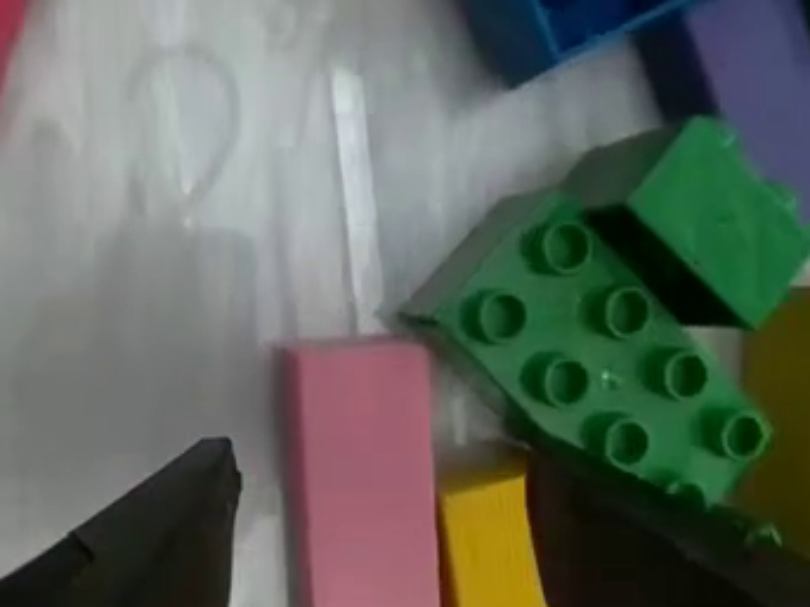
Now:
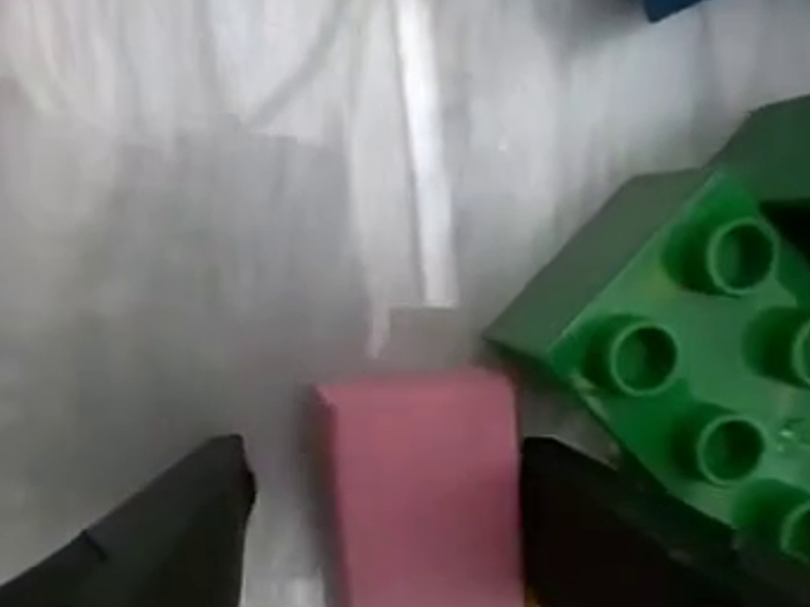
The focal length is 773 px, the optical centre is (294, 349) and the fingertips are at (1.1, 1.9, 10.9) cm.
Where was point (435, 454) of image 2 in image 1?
[367, 388]
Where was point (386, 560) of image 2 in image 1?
[334, 470]
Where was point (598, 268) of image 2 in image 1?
[474, 258]
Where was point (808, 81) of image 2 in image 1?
[623, 132]
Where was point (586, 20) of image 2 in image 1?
[465, 89]
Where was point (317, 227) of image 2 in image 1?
[277, 233]
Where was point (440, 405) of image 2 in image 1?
[371, 358]
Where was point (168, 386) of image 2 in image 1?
[172, 351]
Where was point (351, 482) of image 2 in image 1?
[309, 416]
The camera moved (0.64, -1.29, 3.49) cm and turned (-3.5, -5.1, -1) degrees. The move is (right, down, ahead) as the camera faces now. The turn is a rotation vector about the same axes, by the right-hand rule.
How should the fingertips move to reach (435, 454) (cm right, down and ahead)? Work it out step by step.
In image 1: (367, 388)
Lens distortion: small
Corrected for the turn = (367, 388) rotated by (3.5, 5.1, 1) degrees = (437, 343)
Shift in y = 343 - 454 = -111 px
Pixels from centre = 343 - 349 = -6 px
Depth = (focal length * move down - pixels from centre * move ahead) / shift = (773 * (-1.29) - (-6) * 3.49) / (-111) = (-997.17 - (-20.94)) / (-111) = -976.23 / (-111) = 8.8 cm
Right of the camera = (x - centre x) * depth / focal length = (435 - 294) * 8.8 / 773 = 1.6 cm
Down from the camera = (y - centre y) * depth / focal length = (454 - 349) * 8.8 / 773 = 1.2 cm
Offset = (right, down, depth) - fingertips = (1.6, 1.2, 8.8) - (1.1, 1.9, 10.9) = (0.5, -0.7, -2.1) cm
Is that point where the fingertips would close? maybe
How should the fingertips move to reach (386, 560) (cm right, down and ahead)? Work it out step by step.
In image 1: (334, 470)
Lens distortion: small
Corrected for the turn = (334, 470) rotated by (3.5, 5.1, 1) degrees = (401, 424)
Shift in y = 424 - 560 = -136 px
Pixels from centre = 424 - 349 = 75 px
Depth = (focal length * move down - pixels from centre * move ahead) / shift = (773 * (-1.29) - 75 * 3.49) / (-136) = (-997.17 - 261.75) / (-136) = -1258.92 / (-136) = 9.3 cm
Right of the camera = (x - centre x) * depth / focal length = (386 - 294) * 9.3 / 773 = 1.1 cm
Down from the camera = (y - centre y) * depth / focal length = (560 - 349) * 9.3 / 773 = 2.5 cm
Offset = (right, down, depth) - fingertips = (1.1, 2.5, 9.3) - (1.1, 1.9, 10.9) = (0.0, 0.6, -1.6) cm
Is that point where the fingertips would close? yes
